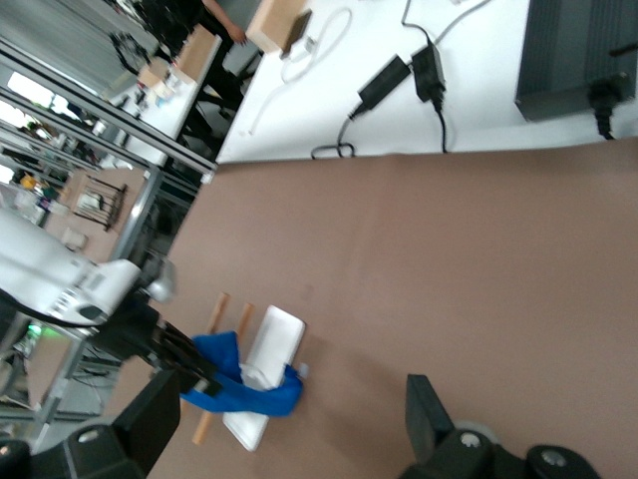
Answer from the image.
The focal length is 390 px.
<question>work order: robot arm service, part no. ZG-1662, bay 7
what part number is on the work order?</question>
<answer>the part number is ZG-1662.</answer>
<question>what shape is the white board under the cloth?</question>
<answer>a long rectangle with rounded corners</answer>
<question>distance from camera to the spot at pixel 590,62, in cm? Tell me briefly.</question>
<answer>It's roughly 45.6cm from the lens.</answer>
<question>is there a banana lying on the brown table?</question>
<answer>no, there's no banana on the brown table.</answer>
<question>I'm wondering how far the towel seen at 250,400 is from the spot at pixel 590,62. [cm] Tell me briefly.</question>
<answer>roughly 63.9cm</answer>
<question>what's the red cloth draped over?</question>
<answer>the cloth is actually blue, and it's draped over a white board and wooden sticks.</answer>
